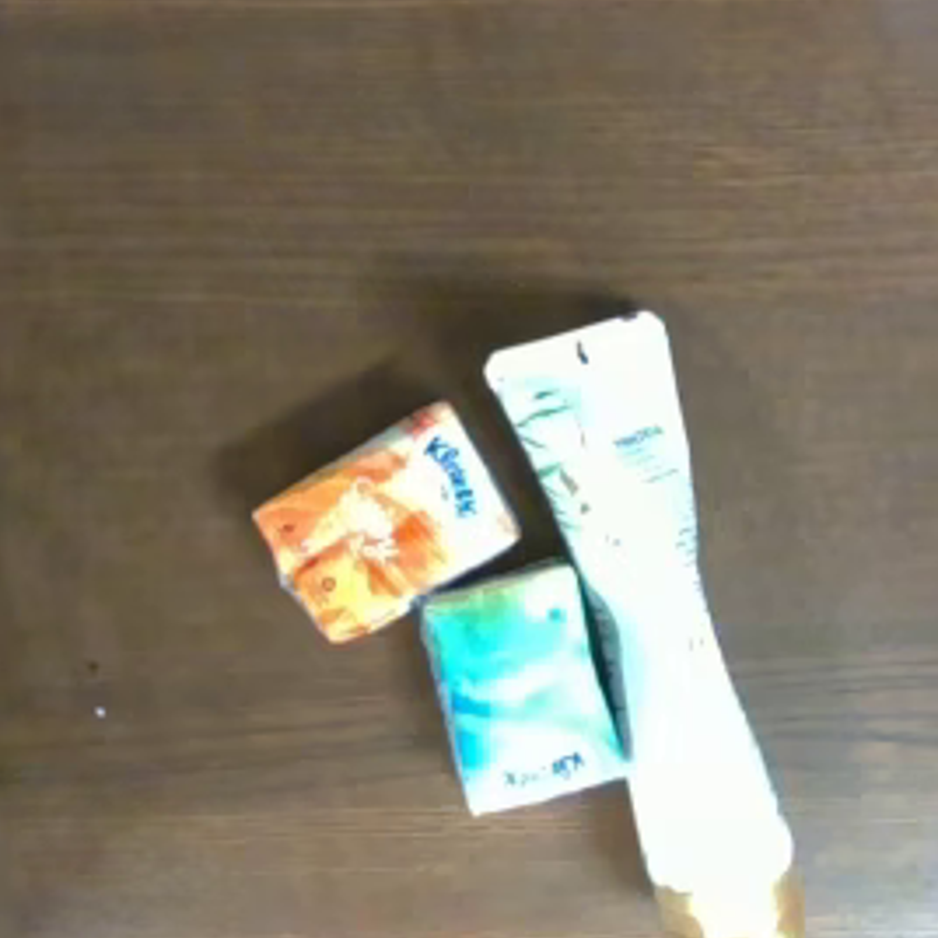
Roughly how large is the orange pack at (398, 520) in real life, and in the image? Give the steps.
Actual size ≈ 7.6 cm
Edges: (286, 587), (484, 469)
Size in the image = √((484 − 286)² + (587 − 469)²) = 230 px
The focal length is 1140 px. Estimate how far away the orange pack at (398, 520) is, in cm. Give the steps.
Distance from the camera = focal length × actual size ÷ size in the image = 1140 × 7.6 ÷ 230 = 37.7 cm
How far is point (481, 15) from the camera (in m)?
0.39
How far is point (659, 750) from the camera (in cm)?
35.8
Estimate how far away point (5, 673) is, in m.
0.39
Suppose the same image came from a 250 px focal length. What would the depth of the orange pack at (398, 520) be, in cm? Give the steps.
Distance from the camera = focal length × actual size ÷ size in the image = 250 × 7.6 ÷ 230 = 8.3 cm
